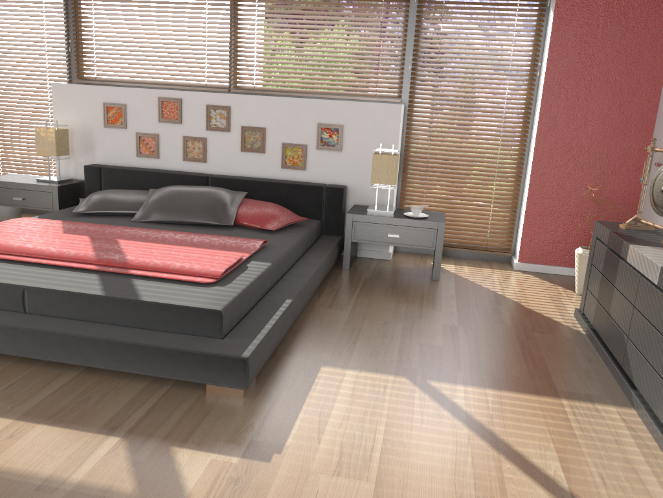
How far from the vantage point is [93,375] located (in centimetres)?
243

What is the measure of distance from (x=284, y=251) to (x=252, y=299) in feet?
2.17

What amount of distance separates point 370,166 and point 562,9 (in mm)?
1732

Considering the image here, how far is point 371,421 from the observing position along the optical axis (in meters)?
2.21

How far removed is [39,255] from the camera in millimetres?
2893

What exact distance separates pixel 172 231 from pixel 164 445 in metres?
1.78

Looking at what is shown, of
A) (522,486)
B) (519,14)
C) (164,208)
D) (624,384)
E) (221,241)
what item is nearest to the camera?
(522,486)

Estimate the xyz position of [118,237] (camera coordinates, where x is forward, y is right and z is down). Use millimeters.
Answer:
(3370, -1248, -66)

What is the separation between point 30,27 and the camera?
196 inches

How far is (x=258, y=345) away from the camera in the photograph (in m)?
2.39

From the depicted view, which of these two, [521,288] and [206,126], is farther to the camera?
[206,126]

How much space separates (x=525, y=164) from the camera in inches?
178

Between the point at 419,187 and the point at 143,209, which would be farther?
the point at 419,187

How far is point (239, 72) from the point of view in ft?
15.6

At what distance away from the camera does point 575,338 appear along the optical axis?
3.17m

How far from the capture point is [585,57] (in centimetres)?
408

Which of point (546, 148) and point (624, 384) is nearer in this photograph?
point (624, 384)

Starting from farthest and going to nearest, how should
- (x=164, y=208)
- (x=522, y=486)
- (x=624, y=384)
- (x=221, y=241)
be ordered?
(x=164, y=208), (x=221, y=241), (x=624, y=384), (x=522, y=486)

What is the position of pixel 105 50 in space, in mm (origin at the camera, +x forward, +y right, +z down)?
(4882, -1924, -1687)

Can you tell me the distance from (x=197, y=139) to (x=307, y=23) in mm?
1271

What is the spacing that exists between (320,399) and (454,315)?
4.37 feet

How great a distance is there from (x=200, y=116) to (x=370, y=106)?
136cm

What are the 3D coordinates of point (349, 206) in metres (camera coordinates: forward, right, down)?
(4.54, 0.14, -0.34)
